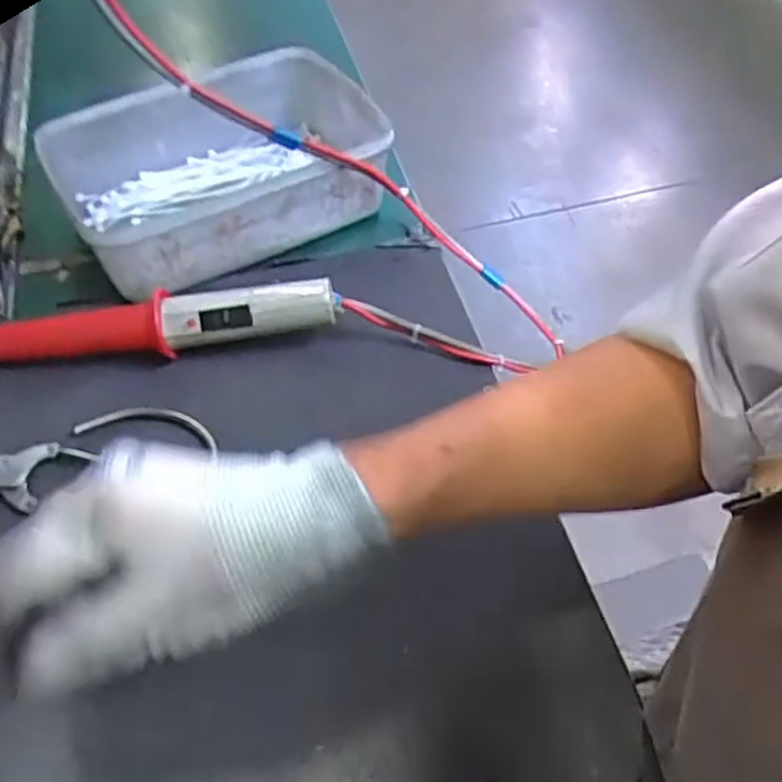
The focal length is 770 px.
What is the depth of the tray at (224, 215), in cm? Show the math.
Edges: (72, 220), (383, 111)
Real span ≈ 25.1 cm
Span in the image = √((383 - 72)² + (220 - 111)²) = 330 px
Depth = focal length × real span / span in the image = 770 × 25.1 / 330 = 58.6 cm
